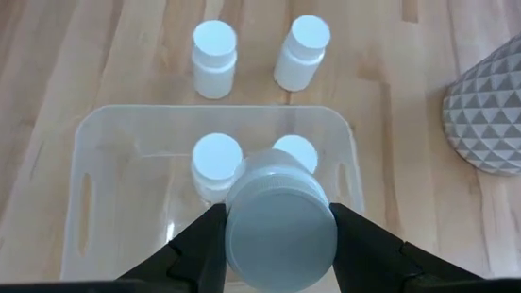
Scanning the photo from left to right, which object comes up first: the bottle at (308, 38) or the cap at (213, 53)?
The cap

If the bottle at (308, 38) tows the cap at (213, 53) behind it, which way is the pair heading in the image, left or right?
Right

